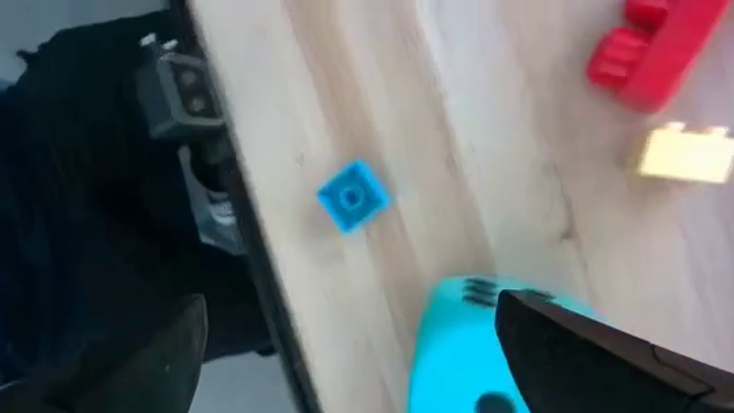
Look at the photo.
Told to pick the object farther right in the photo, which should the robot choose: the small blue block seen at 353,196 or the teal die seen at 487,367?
The teal die.
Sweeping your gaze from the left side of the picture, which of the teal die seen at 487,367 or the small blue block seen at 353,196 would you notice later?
The teal die.
